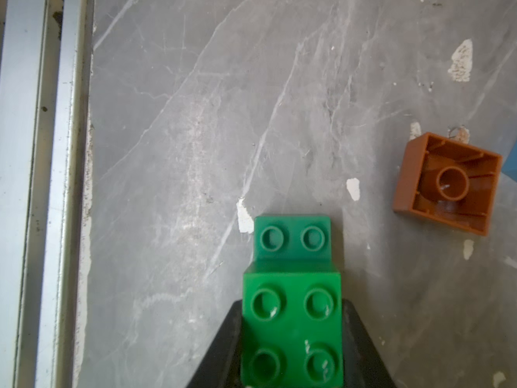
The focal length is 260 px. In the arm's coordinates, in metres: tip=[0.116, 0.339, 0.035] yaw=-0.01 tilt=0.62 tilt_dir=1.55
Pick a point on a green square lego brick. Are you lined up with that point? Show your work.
Green square lego brick: at (291, 331)
Going straight down, the gripper lands at: (289, 315)
Offset right in the image: about 0.001 m
Offset up in the image: about 0.001 m
Image right, in the arm's axes = (cos(yaw), sin(yaw)) = (cos(-0.01), sin(-0.01)) = (1.000, -0.010)
Image up, in the arm's axes = (-sin(yaw), cos(yaw)) = (0.010, 1.000)
Move = offset right * image right + offset up * image up = 0.001 * (1.000, -0.010) + 0.001 * (0.010, 1.000) = (0.001, 0.001) m
Target = tip + move = (0.116, 0.339) + (0.001, 0.001) = (0.117, 0.340) m
Length of the move = sqrt(0.001^2 + 0.001^2) = 0.001 m
Lined up (within 0.02 m)? 0.001 < 0.02, so yes
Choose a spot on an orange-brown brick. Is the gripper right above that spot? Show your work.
Orange-brown brick: at (446, 183)
Going straight down, the gripper lands at: (289, 315)
Offset right in the image: about 0.068 m
Offset up in the image: about 0.047 m
Image right, in the arm's axes = (cos(yaw), sin(yaw)) = (cos(-0.01), sin(-0.01)) = (1.000, -0.010)
Image up, in the arm's axes = (-sin(yaw), cos(yaw)) = (0.010, 1.000)
Move = offset right * image right + offset up * image up = 0.068 * (1.000, -0.010) + 0.047 * (0.010, 1.000) = (0.068, 0.046) m
Target = tip + move = (0.116, 0.339) + (0.068, 0.046) = (0.184, 0.385) m
Length of the move = sqrt(0.068^2 + 0.046^2) = 0.082 m
Lined up (within 0.02 m)? 0.082 >= 0.02, so no
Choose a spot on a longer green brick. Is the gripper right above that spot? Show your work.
Longer green brick: at (291, 237)
Going straight down, the gripper lands at: (289, 315)
Offset right in the image: about 0.002 m
Offset up in the image: about 0.025 m
Image right, in the arm's axes = (cos(yaw), sin(yaw)) = (cos(-0.01), sin(-0.01)) = (1.000, -0.010)
Image up, in the arm's axes = (-sin(yaw), cos(yaw)) = (0.010, 1.000)
Move = offset right * image right + offset up * image up = 0.002 * (1.000, -0.010) + 0.025 * (0.010, 1.000) = (0.002, 0.025) m
Target = tip + move = (0.116, 0.339) + (0.002, 0.025) = (0.118, 0.364) m
Length of the move = sqrt(0.002^2 + 0.025^2) = 0.025 m
Lined up (within 0.02 m)? 0.025 >= 0.02, so no
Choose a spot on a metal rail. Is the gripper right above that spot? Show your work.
Metal rail: at (19, 133)
Going straight down, the gripper lands at: (289, 315)
Offset right in the image: about -0.134 m
Offset up in the image: about 0.069 m
Image right, in the arm's axes = (cos(yaw), sin(yaw)) = (cos(-0.01), sin(-0.01)) = (1.000, -0.010)
Image up, in the arm's axes = (-sin(yaw), cos(yaw)) = (0.010, 1.000)
Move = offset right * image right + offset up * image up = -0.134 * (1.000, -0.010) + 0.069 * (0.010, 1.000) = (-0.133, 0.070) m
Target = tip + move = (0.116, 0.339) + (-0.133, 0.070) = (-0.017, 0.409) m
Length of the move = sqrt((-0.133)^2 + 0.070^2) = 0.150 m
Lined up (within 0.02 m)? 0.150 >= 0.02, so no
